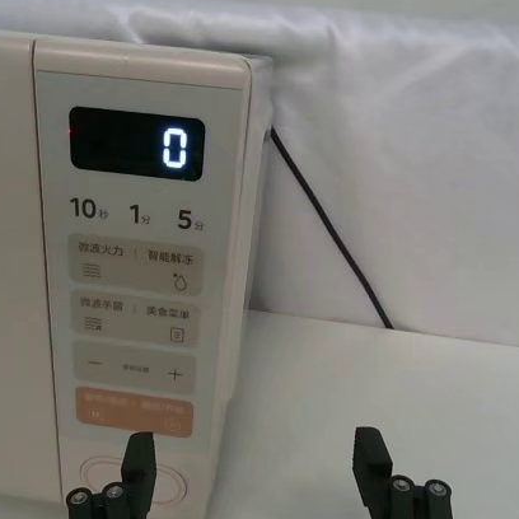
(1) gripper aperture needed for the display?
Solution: Probably around 0.024 meters.
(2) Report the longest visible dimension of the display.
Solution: It comes to about 0.052 meters.
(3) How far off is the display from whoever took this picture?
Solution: That's 0.191 meters.
